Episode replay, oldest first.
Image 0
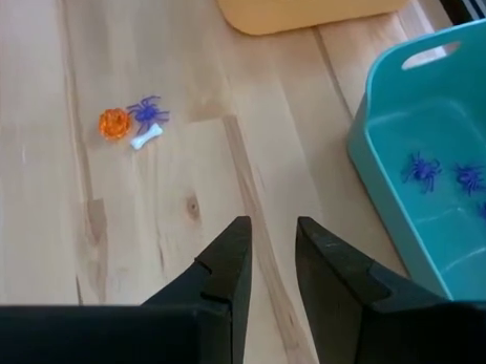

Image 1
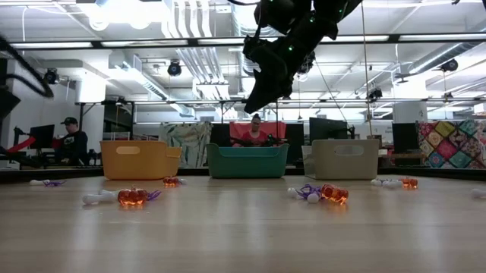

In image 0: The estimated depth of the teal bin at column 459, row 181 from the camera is 26.1 cm.
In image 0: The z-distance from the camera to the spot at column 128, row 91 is 27.0 cm.
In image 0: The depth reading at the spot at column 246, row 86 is 28.0 cm.
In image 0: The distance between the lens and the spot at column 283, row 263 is 23.6 cm.
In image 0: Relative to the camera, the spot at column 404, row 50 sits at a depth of 20.8 cm.
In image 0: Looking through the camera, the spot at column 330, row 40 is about 30.2 cm away.
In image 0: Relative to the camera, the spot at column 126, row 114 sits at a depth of 26.1 cm.
